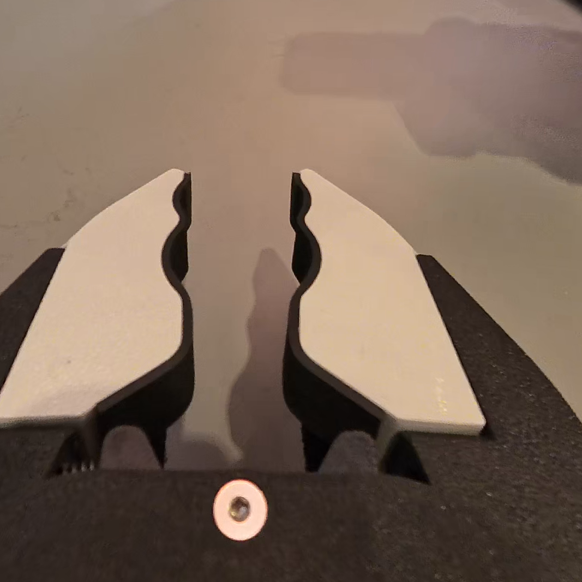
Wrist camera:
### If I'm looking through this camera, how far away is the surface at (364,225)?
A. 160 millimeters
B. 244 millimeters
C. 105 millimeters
C. 105 millimeters

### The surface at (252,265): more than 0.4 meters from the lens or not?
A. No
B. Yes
A. No

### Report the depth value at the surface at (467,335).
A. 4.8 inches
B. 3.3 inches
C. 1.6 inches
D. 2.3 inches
B. 3.3 inches

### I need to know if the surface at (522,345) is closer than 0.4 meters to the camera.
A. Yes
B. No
A. Yes

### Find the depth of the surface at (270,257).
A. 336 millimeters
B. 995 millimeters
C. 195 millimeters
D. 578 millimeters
C. 195 millimeters

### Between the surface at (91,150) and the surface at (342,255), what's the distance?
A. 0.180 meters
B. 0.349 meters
A. 0.180 meters

